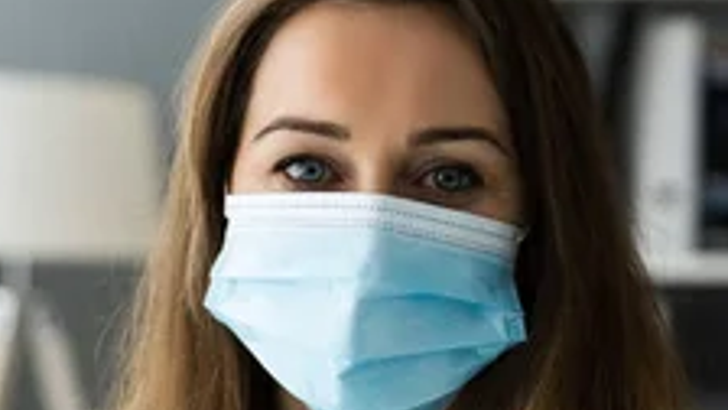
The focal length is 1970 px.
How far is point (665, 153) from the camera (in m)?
2.500
